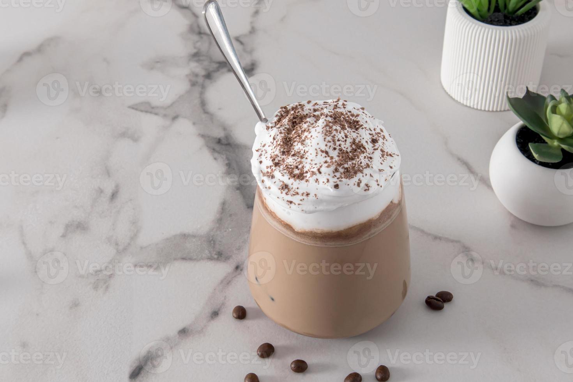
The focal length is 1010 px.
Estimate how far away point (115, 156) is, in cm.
72.7
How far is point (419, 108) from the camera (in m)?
0.740
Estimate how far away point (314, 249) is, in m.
0.554
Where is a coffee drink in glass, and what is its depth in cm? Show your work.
Pixel: (328, 221)
Opposite edges: (320, 101), (333, 336)
Span in pixels = √((333 − 320)² + (336 − 101)²) = 235 px
True span ≈ 12.9 cm
Depth = focal length × true span ÷ span in pixels = 1010 × 12.9 ÷ 235 = 55.4 cm
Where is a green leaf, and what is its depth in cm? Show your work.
Pixel: (531, 113)
Opposite edges: (508, 96), (553, 138)
Span in pixels = √((553 − 508)² + (138 − 96)²) = 62 px
True span ≈ 3.8 cm
Depth = focal length × true span ÷ span in pixels = 1010 × 3.8 ÷ 62 = 61.9 cm
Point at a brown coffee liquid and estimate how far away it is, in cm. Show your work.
Pixel: (329, 272)
Opposite edges: (248, 273), (409, 271)
Span in pixels = √((409 − 248)² + (273 − 271)²) = 161 px
True span ≈ 9.2 cm
Depth = focal length × true span ÷ span in pixels = 1010 × 9.2 ÷ 161 = 57.7 cm
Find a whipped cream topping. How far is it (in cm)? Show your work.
Pixel: (322, 157)
Opposite edges: (251, 164), (397, 151)
Span in pixels = √((397 − 251)² + (164 − 151)²) = 147 px
True span ≈ 7.9 cm
Depth = focal length × true span ÷ span in pixels = 1010 × 7.9 ÷ 147 = 54.3 cm
